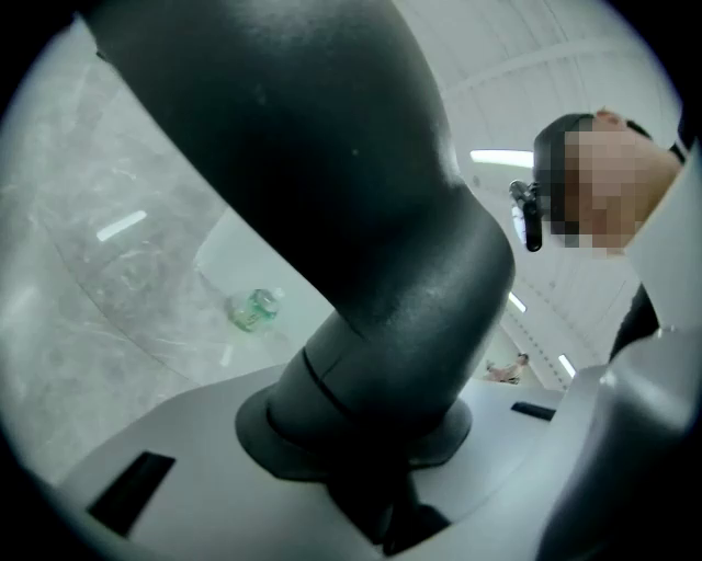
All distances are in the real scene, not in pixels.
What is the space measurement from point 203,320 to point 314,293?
0.345 m

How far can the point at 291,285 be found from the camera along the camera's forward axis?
497 mm

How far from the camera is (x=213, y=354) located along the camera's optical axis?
1.158 ft

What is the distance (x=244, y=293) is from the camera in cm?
49.3

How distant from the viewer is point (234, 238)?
0.402m

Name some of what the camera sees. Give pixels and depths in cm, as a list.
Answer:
- green bottle (253, 311): 43.3 cm

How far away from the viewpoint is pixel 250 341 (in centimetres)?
48.2

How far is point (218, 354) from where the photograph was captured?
0.367 m

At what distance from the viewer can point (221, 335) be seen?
0.402m

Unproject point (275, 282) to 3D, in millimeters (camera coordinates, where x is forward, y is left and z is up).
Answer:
(485, 230, -16)

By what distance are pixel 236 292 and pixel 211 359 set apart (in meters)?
0.228

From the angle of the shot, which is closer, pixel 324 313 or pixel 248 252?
pixel 248 252

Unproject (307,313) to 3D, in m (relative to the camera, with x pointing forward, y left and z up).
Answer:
(0.563, 0.150, -0.130)

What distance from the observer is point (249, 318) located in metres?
0.446

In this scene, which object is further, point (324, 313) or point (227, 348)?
point (324, 313)

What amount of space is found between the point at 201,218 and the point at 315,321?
61.8 centimetres

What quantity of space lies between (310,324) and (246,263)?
12.15 inches
